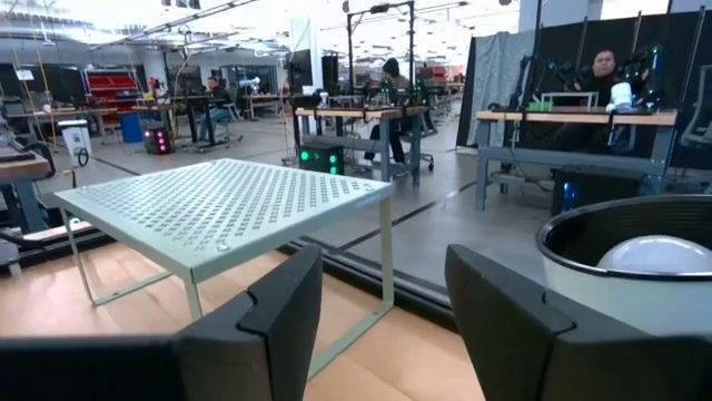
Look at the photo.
front-most of point (423,188), point (415,266):
point (415,266)
measured distance point (36,294) to point (466,234):
2.5 meters
point (466,234) camera distance:
2.7 meters
point (409,85) z-depth:
3.6 meters
real distance point (423,188) to point (409,85):
1.1 meters
